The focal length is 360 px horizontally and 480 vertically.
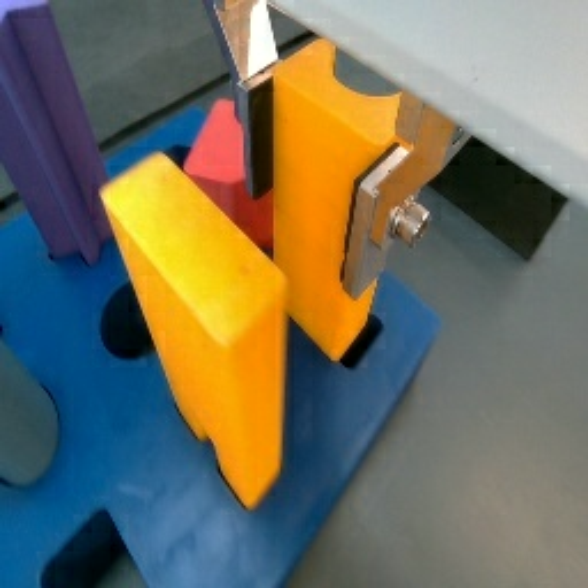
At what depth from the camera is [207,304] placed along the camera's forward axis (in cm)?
7.9

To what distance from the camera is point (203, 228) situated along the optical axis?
90 millimetres

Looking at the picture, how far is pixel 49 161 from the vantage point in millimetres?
171

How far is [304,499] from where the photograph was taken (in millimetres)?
157

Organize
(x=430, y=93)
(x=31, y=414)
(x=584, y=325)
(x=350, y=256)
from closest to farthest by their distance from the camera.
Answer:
(x=430, y=93) < (x=350, y=256) < (x=31, y=414) < (x=584, y=325)

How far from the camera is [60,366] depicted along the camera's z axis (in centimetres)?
18.3

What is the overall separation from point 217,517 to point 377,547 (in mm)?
95

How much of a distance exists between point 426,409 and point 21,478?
0.22 metres

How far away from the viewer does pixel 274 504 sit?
0.16 m

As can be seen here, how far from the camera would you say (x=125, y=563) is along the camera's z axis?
187mm

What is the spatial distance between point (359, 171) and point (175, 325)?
69 millimetres

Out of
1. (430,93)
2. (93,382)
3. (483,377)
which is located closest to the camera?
(430,93)

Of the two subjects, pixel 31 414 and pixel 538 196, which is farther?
pixel 538 196

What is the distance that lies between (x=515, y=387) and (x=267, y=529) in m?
0.19

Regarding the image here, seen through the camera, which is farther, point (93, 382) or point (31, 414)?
point (93, 382)

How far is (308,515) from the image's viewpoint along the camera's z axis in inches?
6.07

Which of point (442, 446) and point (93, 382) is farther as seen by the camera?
point (442, 446)

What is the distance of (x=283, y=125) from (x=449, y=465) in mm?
178

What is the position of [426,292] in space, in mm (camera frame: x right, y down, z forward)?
(107, -2, 276)

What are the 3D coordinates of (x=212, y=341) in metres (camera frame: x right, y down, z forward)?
(-0.016, 0.007, 0.078)

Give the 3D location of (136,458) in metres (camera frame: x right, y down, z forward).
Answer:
(-0.068, 0.055, 0.163)

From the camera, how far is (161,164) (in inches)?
4.00

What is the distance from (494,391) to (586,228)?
173 mm
